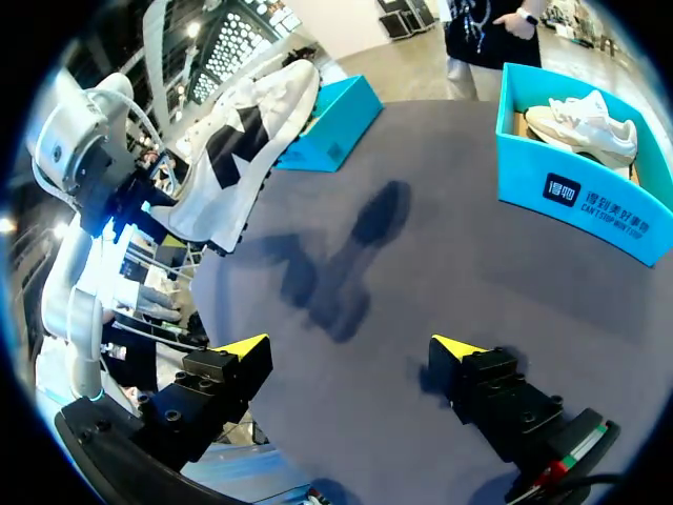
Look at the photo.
- the camera and point (x=226, y=199) more than 50 centimetres apart?
[a] Yes
[b] No
- b
- what depth is point (x=494, y=143) at
[a] 34.8 centimetres
[b] 58.3 centimetres
- a
- Camera-to-point (x=400, y=268) range?
[a] 25.6 centimetres
[b] 73.7 centimetres
[c] 51.8 centimetres
[d] 36.4 centimetres
- d
